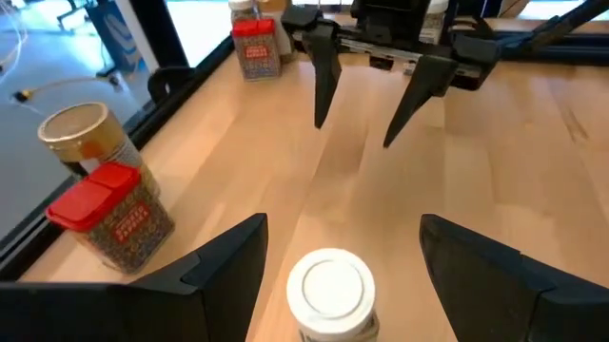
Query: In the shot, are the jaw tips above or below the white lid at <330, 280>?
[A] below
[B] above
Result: B
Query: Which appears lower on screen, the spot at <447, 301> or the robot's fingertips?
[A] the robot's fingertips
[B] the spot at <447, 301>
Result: B
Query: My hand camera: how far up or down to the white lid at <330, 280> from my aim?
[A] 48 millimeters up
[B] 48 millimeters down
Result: B
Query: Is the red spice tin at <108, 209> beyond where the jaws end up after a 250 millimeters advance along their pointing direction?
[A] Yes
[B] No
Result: B
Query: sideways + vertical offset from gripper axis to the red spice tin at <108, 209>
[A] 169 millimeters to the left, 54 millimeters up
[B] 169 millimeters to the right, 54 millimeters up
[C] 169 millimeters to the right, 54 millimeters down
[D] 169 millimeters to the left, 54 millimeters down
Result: D
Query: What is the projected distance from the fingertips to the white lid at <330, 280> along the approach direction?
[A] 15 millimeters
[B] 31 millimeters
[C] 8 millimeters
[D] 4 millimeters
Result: B
